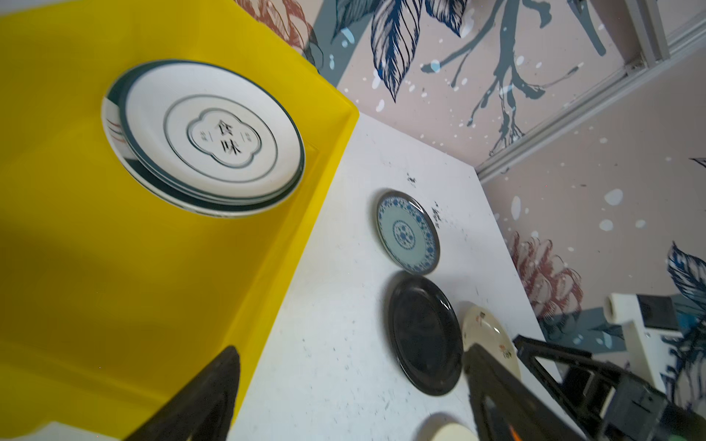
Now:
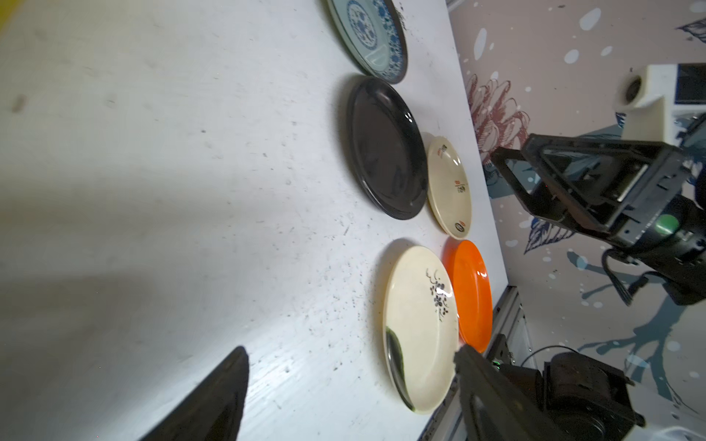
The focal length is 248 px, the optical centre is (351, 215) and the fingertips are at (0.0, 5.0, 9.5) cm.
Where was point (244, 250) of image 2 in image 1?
[316, 422]
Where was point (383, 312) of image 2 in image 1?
out of view
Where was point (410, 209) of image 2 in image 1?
[442, 387]
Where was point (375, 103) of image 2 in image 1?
[413, 294]
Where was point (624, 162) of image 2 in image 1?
[598, 380]
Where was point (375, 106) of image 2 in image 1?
[412, 297]
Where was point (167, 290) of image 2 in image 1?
out of view
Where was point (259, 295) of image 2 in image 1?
out of view
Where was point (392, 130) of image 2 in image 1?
[429, 313]
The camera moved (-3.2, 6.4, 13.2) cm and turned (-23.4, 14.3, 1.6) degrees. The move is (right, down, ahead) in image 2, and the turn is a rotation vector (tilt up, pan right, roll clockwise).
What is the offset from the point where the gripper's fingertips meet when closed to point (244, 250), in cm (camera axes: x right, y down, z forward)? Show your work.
Match in image 1: (316, 422)
Lens distortion: small, but non-square pixels can throw off triangulation
Depth ≈ 15.5 cm
Right of the camera ≈ -6.7 cm
Down from the camera ≈ 2.0 cm
From the fingertips = (right, down, depth) − fingertips = (-6.7, 2.0, 15.5) − (0.0, 5.0, 9.5) = (-6.7, -3.0, 6.0) cm
Between the fingers? no
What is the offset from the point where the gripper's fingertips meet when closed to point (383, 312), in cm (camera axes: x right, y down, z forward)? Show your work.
Match in image 1: out of view, so can't triangulate
Depth ≈ 22.1 cm
Right of the camera ≈ 2.8 cm
Down from the camera ≈ 8.1 cm
From the fingertips = (right, down, depth) − fingertips = (2.8, 8.1, 22.1) − (0.0, 5.0, 9.5) = (2.8, 3.1, 12.6) cm
Between the fingers? no
